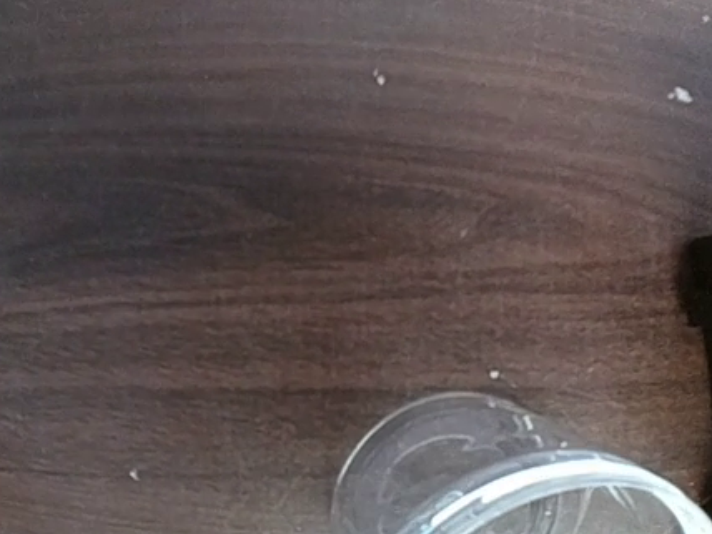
**i need the depth for pixel (571, 30)
Measure in inches. Roughly is fine. Digits only.**
8

**What's the distance from my viewpoint to pixel (10, 175)? Measure in inches. Roughly is fine. Digits only.**
7

**How far away from the viewer does pixel (692, 45) sit? Measure in inches. Roughly is fine. Digits only.**
8

**From this vantage point, how far off is pixel (558, 533)? Measure in inches. Roughly is fine. Digits only.**
7

**Estimate how far from the lens pixel (4, 433) is. Measure in inches. Roughly is fine. Digits only.**
7

**Tell me the distance between the camera and pixel (398, 403). Measure in inches. Roughly is fine. Digits only.**
7

**Give me the range from the camera to pixel (385, 155). Measure in inches. Roughly is fine. Digits only.**
7

